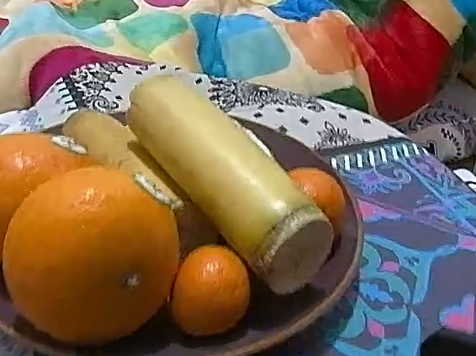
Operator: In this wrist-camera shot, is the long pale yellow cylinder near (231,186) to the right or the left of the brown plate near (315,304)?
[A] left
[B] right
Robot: A
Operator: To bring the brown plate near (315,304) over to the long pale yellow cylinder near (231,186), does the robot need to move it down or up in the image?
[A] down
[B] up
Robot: B
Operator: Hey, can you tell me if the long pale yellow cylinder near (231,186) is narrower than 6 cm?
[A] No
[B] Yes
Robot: B
